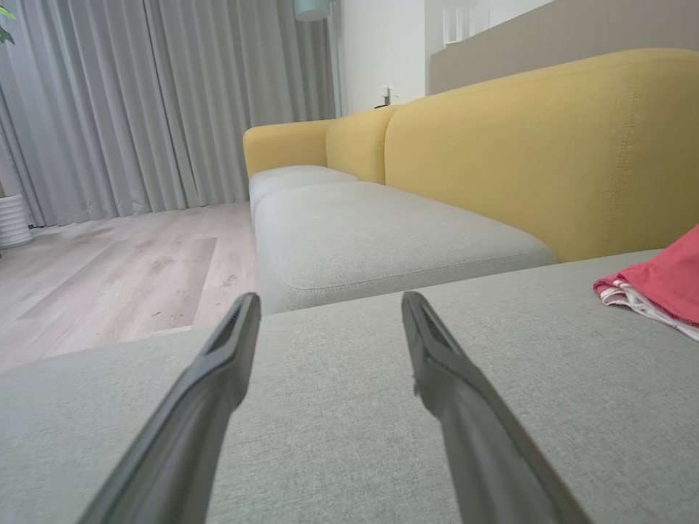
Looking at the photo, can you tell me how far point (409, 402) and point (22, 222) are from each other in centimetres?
338.7

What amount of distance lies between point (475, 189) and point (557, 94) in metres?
0.306

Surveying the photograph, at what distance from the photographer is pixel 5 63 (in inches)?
106.29

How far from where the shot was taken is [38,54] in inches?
108.36

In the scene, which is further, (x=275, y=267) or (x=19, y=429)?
(x=275, y=267)

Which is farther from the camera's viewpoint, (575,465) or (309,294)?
(309,294)

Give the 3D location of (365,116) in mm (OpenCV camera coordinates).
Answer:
(83, -753, 1870)

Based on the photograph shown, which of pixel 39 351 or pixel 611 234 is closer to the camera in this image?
pixel 611 234

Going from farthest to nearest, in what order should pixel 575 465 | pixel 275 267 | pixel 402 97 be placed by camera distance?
pixel 402 97
pixel 275 267
pixel 575 465

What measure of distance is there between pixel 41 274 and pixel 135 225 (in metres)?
1.063

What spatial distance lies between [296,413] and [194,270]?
5.377ft

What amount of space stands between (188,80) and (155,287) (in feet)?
7.978

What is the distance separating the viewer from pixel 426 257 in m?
0.637

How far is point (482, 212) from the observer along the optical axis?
0.970 meters

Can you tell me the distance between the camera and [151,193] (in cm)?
330.0

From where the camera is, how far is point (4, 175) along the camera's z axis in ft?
9.202

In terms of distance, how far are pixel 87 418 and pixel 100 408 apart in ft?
0.038

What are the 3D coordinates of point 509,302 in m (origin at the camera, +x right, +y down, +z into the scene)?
(0.168, 0.043, 0.380)

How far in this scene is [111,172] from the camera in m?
3.156

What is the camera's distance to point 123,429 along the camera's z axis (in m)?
0.241

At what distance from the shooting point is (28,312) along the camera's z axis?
1.349 m

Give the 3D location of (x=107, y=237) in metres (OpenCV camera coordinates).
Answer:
(-1.790, -0.183, 2.521)

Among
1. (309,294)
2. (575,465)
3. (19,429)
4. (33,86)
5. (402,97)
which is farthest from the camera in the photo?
(33,86)
